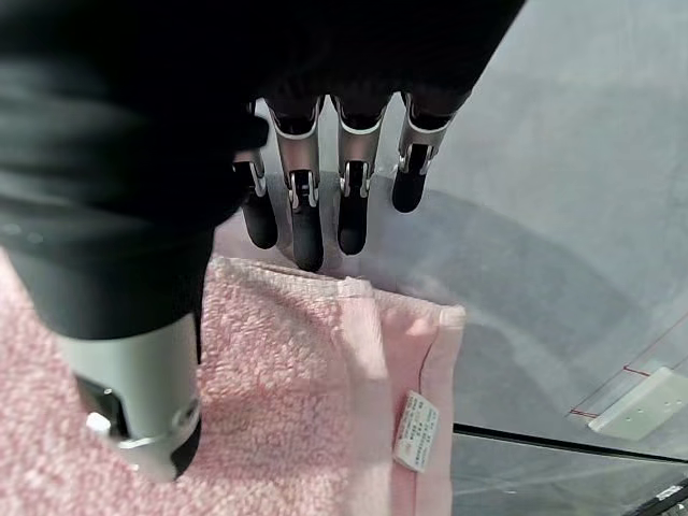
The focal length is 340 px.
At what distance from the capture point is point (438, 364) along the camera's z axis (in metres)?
0.208

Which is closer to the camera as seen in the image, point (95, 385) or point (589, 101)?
point (95, 385)

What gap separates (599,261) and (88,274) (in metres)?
0.310

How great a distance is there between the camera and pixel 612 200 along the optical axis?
0.739ft

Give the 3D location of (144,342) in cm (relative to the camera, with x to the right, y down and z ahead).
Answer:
(-3.5, 1.3, 6.5)

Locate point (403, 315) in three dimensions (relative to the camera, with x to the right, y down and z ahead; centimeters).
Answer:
(4.3, 2.3, 19.5)

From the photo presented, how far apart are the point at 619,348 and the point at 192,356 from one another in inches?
15.01

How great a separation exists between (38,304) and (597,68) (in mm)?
255

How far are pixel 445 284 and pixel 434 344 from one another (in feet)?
0.180

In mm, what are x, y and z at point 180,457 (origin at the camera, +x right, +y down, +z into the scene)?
(-39, 47, 89)

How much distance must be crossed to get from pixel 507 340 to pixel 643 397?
0.706ft

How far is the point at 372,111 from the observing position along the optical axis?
116 mm

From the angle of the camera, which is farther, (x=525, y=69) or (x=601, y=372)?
(x=601, y=372)

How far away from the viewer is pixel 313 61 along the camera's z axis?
7.1 centimetres

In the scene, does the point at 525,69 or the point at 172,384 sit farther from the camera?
the point at 525,69

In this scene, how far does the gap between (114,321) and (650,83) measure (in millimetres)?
277

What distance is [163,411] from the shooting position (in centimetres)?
7.6

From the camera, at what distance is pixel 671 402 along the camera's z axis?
1.232 ft

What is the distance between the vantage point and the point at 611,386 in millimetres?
344

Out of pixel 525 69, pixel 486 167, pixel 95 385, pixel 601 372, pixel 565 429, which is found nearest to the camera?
pixel 95 385

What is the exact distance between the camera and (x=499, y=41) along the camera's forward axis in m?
0.078

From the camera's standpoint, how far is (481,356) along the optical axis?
11.48 inches

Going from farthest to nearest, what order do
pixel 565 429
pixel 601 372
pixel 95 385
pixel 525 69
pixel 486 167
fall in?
pixel 565 429
pixel 601 372
pixel 486 167
pixel 525 69
pixel 95 385
